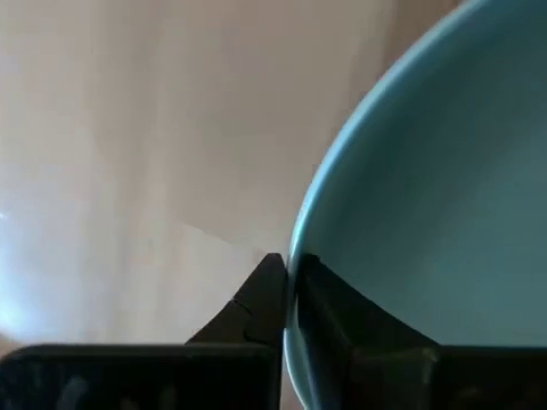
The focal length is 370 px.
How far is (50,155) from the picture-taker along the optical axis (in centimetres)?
14.8

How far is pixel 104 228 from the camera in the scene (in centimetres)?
15.8

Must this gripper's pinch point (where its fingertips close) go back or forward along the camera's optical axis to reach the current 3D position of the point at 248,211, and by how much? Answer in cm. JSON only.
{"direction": "forward", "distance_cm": 3.0}

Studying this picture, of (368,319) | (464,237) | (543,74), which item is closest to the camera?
(368,319)

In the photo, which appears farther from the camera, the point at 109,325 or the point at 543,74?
the point at 109,325

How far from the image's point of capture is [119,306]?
176mm

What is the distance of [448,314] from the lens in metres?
0.127

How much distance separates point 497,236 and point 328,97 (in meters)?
0.070

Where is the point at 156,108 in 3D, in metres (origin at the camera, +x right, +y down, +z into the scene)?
(-0.042, -0.034, 0.130)

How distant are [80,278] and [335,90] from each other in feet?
0.477

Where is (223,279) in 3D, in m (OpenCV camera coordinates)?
(-0.021, 0.031, 0.155)

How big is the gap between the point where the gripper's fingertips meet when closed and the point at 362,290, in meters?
0.025

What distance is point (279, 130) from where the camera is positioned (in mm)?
124

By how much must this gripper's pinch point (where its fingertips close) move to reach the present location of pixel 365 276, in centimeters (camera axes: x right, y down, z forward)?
(2.3, 0.2, 0.8)

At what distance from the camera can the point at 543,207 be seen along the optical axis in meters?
0.115

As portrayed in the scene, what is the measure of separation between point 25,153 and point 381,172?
14.2cm

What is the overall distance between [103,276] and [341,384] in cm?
14.0

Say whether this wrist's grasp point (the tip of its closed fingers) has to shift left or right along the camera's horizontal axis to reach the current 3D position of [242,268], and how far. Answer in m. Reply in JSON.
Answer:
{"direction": "left", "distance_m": 0.019}

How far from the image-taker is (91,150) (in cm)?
14.3

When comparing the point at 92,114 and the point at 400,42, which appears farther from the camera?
the point at 92,114

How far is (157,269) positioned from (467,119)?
0.130m

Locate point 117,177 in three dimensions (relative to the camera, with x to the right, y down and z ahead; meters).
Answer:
(-0.062, -0.011, 0.145)

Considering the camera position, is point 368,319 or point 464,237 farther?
point 464,237

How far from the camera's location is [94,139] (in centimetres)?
14.0

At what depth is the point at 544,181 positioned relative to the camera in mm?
112

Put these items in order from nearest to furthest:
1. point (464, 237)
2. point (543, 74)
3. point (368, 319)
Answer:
point (368, 319)
point (543, 74)
point (464, 237)
